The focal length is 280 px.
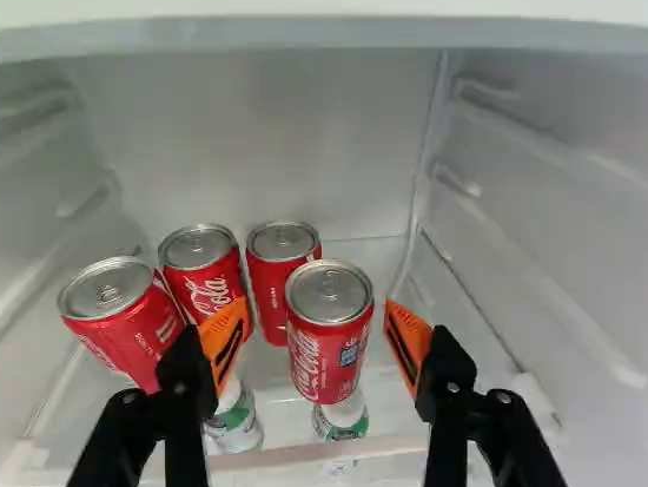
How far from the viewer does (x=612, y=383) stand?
16.5 centimetres

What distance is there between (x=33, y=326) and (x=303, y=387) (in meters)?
0.212

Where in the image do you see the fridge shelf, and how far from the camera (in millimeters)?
(280,456), 182 millimeters

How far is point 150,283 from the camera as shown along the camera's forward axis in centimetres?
17.5

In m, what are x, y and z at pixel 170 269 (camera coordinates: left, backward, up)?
(0.106, -0.189, -0.018)

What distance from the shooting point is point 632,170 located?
15.4 centimetres

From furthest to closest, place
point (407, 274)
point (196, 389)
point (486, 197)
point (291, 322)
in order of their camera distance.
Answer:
point (407, 274) → point (486, 197) → point (291, 322) → point (196, 389)

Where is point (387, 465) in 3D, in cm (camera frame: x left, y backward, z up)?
(-7.4, -31.5, -26.1)

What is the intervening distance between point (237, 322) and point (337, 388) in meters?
0.087

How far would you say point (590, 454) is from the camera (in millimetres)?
178

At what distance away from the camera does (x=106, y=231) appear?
0.976 feet

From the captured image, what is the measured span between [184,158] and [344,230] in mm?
217

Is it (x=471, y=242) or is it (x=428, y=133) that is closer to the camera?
(x=471, y=242)

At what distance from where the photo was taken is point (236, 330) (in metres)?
0.165

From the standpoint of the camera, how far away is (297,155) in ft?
1.098

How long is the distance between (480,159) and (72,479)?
1.117ft

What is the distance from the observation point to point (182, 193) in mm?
343

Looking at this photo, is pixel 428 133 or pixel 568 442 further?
pixel 428 133
